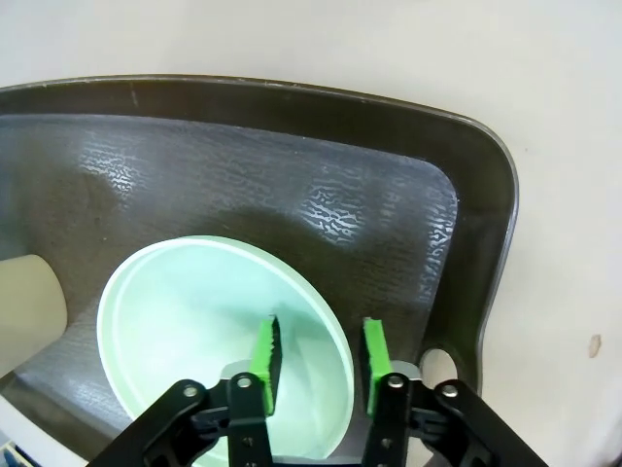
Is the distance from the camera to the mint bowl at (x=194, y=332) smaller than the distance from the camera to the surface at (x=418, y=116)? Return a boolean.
false
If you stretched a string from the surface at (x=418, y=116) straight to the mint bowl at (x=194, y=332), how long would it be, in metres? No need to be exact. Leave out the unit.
0.14
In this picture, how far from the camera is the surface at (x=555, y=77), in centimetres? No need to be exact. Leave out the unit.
13
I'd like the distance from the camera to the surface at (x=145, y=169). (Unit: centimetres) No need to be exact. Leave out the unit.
17
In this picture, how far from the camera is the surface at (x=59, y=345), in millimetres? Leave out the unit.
218
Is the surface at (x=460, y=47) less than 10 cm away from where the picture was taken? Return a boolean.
false
